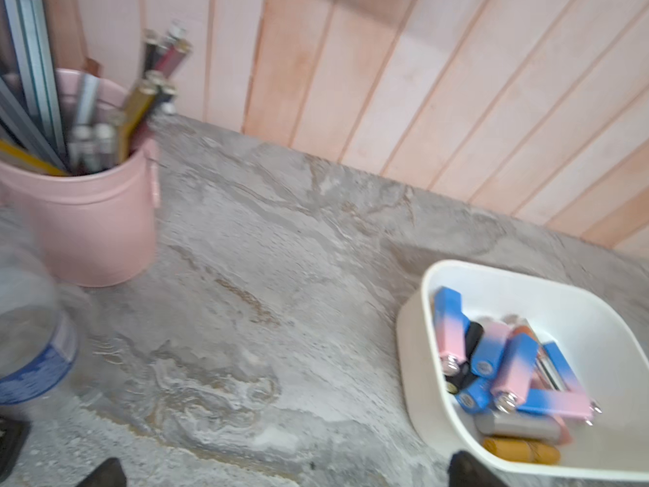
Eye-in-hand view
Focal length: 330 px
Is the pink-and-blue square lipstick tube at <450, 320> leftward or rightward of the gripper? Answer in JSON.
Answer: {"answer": "right"}
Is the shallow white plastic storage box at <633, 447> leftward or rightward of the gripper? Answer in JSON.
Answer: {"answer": "right"}
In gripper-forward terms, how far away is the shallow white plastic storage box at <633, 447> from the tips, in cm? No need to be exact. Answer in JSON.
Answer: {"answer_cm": 14}
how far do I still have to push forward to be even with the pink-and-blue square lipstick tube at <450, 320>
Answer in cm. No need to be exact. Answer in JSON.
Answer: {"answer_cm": 19}
